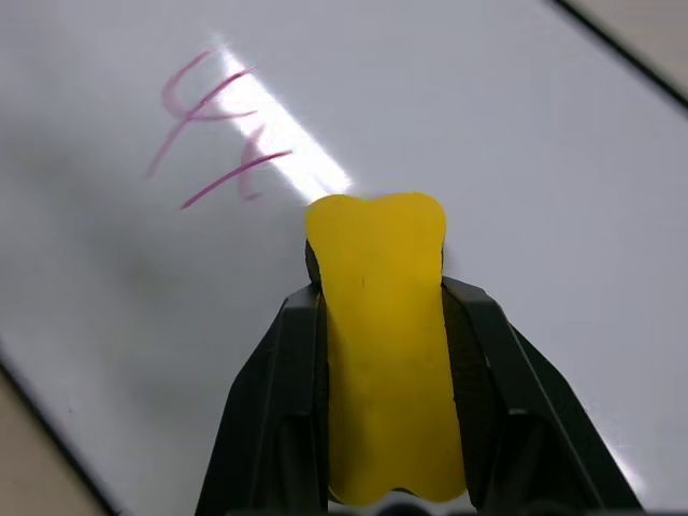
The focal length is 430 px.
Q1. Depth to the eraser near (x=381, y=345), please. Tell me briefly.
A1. Maybe 8.6cm.

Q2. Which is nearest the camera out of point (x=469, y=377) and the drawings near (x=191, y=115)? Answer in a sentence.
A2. The nearer one is point (x=469, y=377).

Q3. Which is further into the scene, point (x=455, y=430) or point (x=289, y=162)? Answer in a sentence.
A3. Point (x=289, y=162) sits farther back.

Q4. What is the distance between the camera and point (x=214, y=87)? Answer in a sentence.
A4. I'd estimate 13.4cm.

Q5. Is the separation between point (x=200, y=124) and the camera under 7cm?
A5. no

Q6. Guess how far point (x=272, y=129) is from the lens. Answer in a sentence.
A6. It's roughly 13.2cm from the lens.

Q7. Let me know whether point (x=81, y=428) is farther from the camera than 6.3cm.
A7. yes

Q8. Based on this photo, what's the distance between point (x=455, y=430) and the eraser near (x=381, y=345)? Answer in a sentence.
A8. They're about 2.1cm apart.

